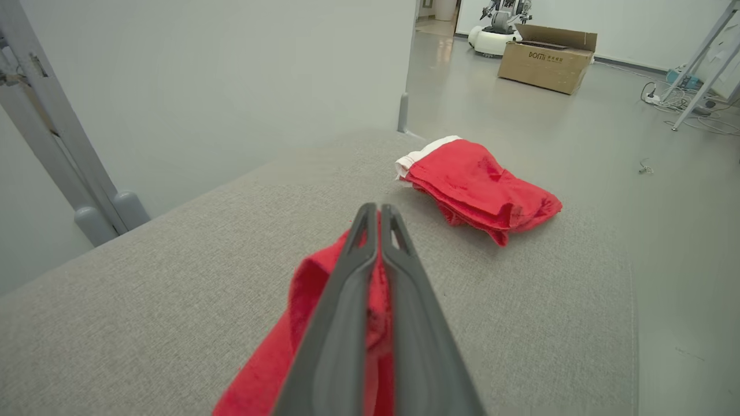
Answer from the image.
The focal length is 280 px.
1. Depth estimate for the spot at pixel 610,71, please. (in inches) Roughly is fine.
roughly 121 in
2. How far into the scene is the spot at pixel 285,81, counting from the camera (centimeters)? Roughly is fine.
roughly 74 cm
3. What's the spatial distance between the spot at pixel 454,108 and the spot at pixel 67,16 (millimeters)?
roughly 1926 mm
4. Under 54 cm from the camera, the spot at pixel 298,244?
yep
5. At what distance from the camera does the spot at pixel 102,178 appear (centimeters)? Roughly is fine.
roughly 51 cm
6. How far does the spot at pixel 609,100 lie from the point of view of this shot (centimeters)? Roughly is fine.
roughly 227 cm
